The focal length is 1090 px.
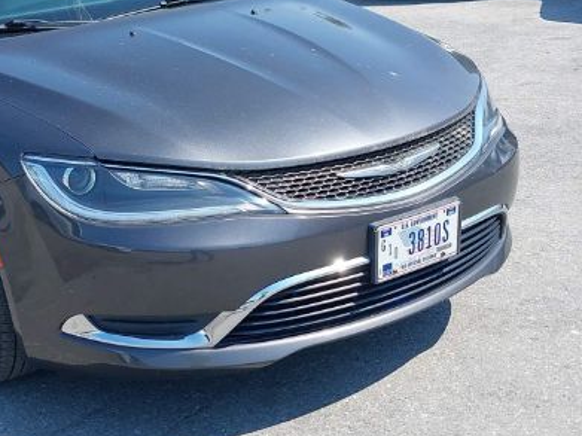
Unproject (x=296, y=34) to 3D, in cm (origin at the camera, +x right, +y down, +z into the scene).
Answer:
(2, -67, 399)

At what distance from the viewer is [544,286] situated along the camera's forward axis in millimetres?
4454

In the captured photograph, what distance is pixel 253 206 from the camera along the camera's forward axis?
10.3 ft

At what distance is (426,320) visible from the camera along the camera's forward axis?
13.6 feet

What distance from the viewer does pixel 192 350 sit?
3.19 m

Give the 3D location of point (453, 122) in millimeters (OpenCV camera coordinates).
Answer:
(526, -313, 3627)

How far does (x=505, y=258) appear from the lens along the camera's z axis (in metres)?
3.91

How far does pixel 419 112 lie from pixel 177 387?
1235mm

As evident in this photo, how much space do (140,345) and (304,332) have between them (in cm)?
49

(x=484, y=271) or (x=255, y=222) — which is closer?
(x=255, y=222)

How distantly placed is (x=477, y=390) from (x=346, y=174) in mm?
899

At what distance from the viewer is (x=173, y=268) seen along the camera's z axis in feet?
10.1

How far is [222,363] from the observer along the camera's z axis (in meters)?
3.20

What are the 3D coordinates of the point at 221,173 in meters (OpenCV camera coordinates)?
(-0.20, -0.13, 3.15)

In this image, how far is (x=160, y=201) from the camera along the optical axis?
3.11 m

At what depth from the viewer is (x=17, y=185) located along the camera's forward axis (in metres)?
3.21

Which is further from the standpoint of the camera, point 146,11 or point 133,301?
point 146,11

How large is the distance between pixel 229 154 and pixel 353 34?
43.2 inches

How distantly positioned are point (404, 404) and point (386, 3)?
8806 mm

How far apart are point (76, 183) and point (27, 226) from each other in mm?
210

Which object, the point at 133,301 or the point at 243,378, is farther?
the point at 243,378
